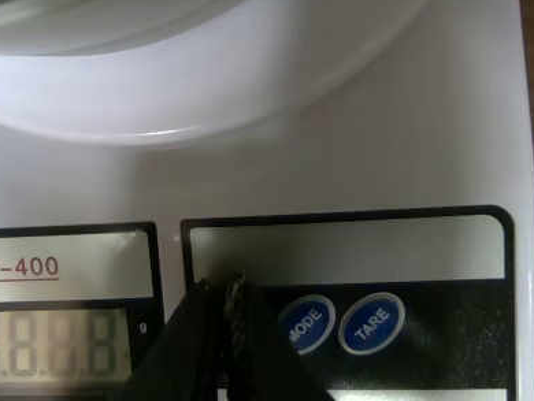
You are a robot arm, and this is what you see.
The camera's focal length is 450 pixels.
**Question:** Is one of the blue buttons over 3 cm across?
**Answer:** no

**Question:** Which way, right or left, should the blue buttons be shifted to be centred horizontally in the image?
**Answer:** left

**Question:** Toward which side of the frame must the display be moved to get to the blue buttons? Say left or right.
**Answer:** right

